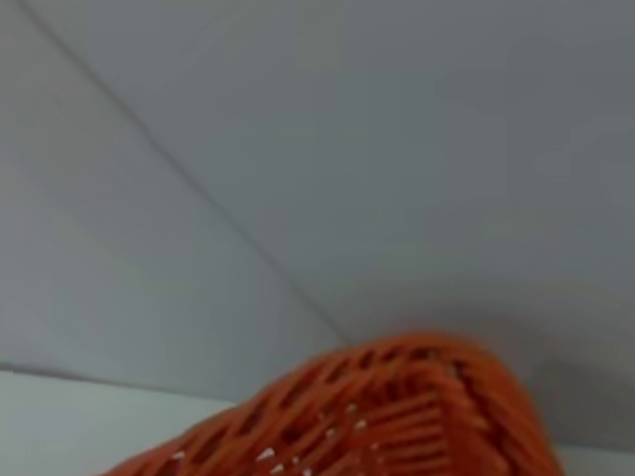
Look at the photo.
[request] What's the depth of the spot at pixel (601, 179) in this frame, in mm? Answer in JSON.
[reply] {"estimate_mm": 259}
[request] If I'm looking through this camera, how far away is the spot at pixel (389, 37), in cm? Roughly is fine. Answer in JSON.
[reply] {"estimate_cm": 25}
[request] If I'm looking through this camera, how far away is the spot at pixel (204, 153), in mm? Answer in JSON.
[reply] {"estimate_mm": 318}
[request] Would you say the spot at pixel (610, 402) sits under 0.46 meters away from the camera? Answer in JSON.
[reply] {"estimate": true}
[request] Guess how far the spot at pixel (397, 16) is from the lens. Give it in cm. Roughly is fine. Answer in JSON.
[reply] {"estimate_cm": 24}
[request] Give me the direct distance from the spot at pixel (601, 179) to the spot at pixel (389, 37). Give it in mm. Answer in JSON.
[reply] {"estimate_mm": 52}
